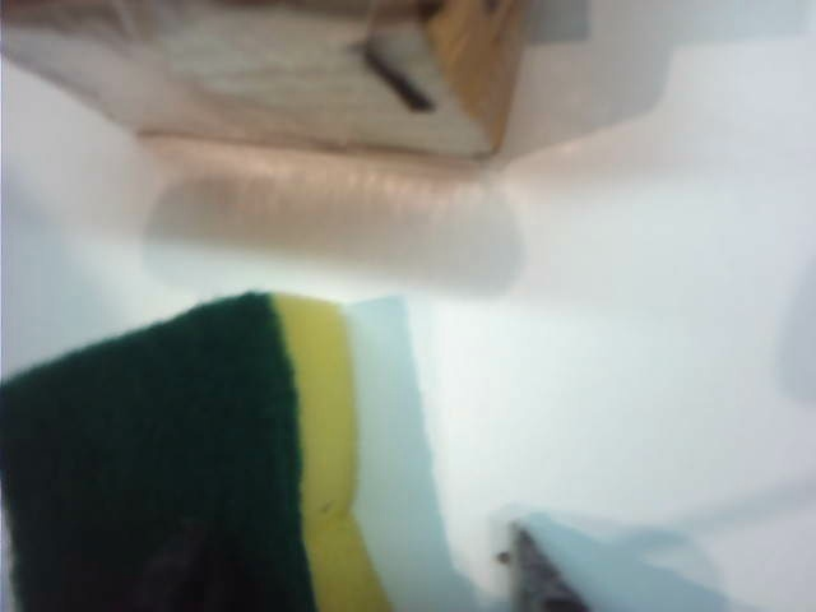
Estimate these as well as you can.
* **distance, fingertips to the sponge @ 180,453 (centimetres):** 3.3
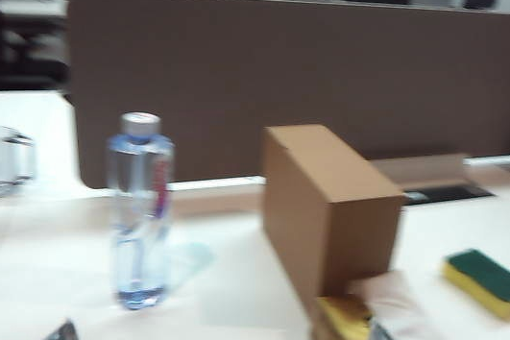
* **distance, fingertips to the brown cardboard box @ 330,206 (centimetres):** 35.7
